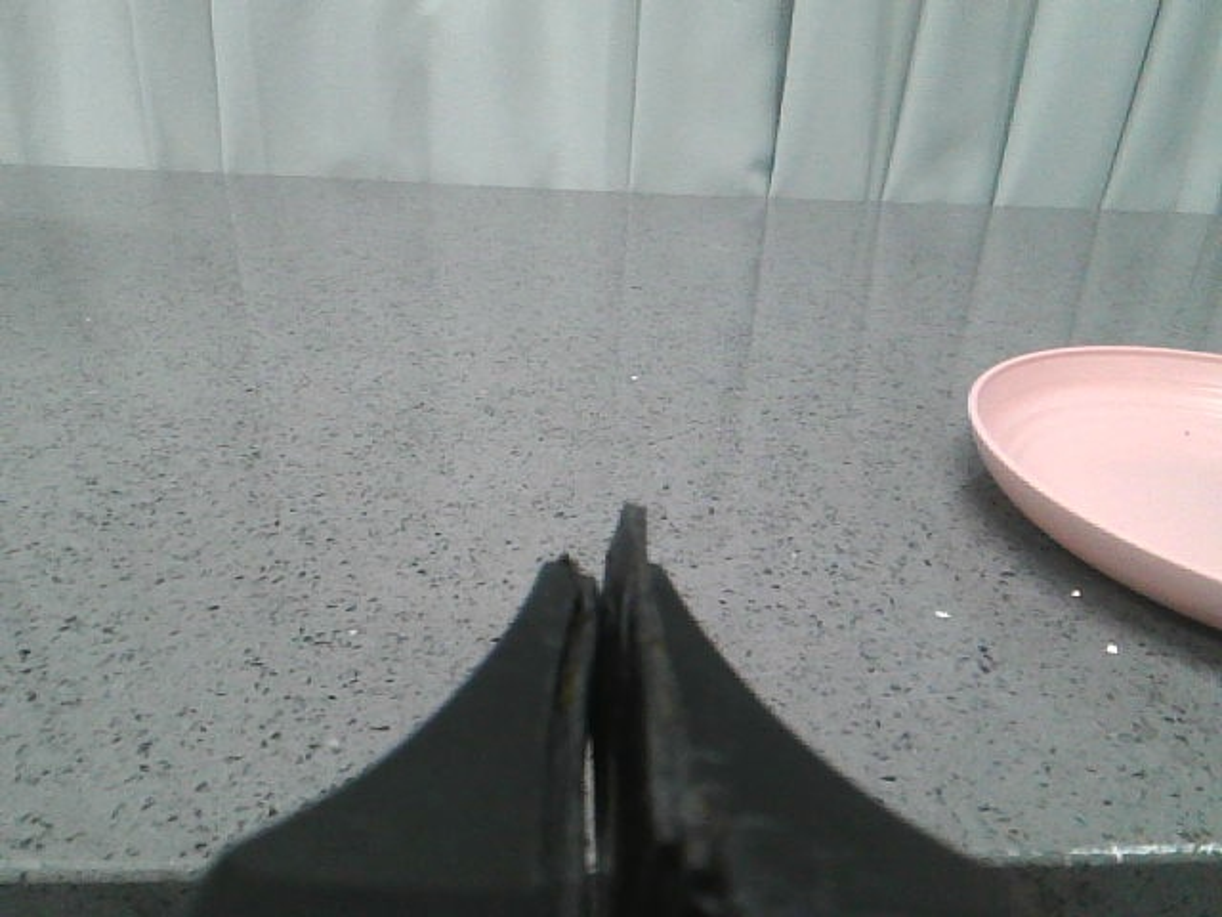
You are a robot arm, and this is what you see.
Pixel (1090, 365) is 2.1 cm above the work surface.
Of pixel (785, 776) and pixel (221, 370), pixel (785, 776) is higher.
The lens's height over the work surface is 15.5 cm.
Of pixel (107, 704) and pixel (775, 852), pixel (107, 704) is lower.
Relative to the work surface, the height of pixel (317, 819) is 10.4 cm.
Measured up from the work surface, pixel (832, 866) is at 10.6 cm.
